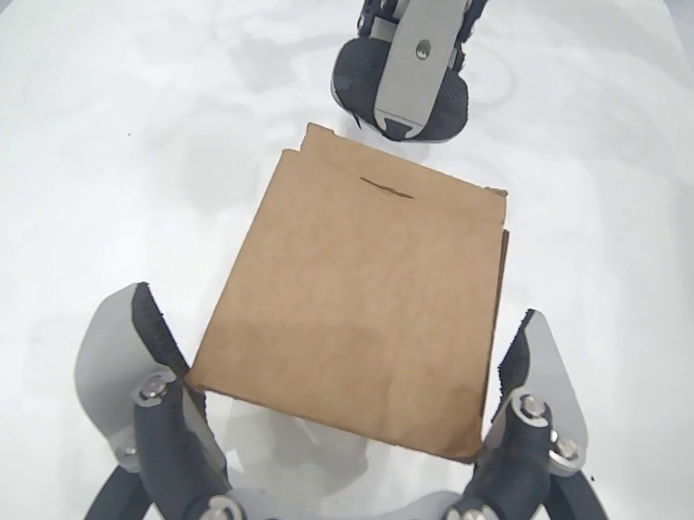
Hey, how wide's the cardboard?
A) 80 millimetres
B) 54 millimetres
A
